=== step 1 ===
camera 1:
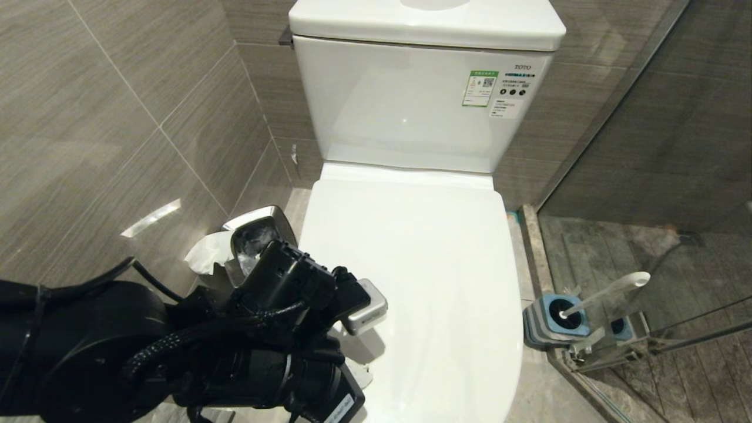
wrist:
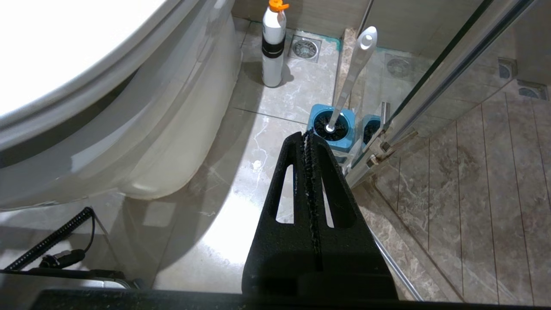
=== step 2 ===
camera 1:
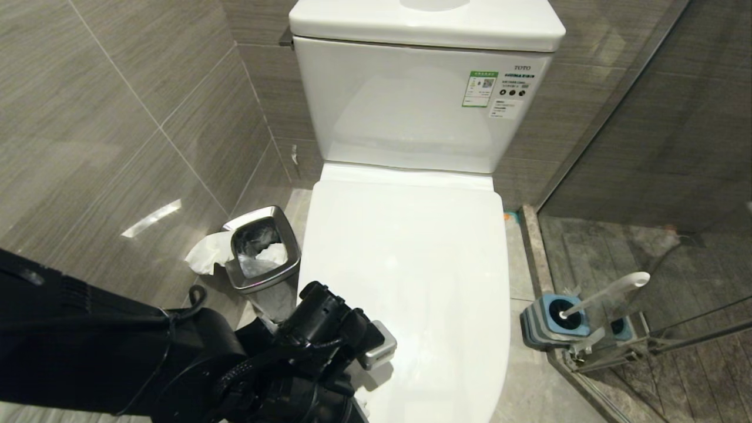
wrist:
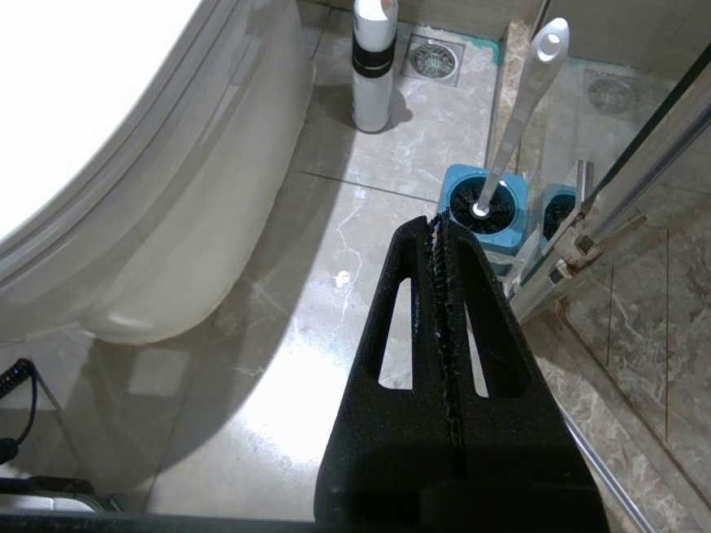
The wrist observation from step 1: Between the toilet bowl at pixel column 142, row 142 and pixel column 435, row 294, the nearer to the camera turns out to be the toilet bowl at pixel column 142, row 142.
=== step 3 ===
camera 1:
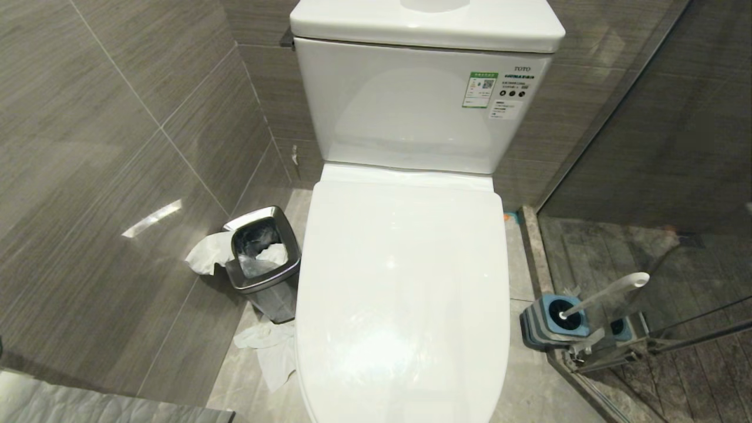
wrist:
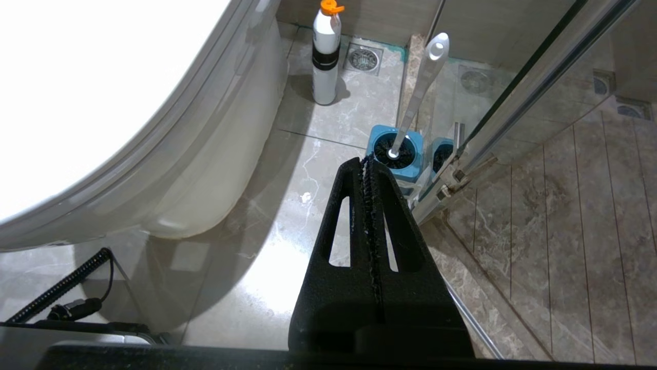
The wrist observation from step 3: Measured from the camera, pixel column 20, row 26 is 341 mm away.
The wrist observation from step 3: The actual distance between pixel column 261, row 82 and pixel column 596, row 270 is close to 811 mm.
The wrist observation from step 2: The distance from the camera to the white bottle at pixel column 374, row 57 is 693 mm.
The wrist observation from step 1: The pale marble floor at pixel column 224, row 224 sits 683 mm from the camera.
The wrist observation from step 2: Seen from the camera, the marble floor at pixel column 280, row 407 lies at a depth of 683 mm.
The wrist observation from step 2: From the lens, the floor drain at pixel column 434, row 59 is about 908 mm away.
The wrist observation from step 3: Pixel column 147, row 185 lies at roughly 365 mm from the camera.
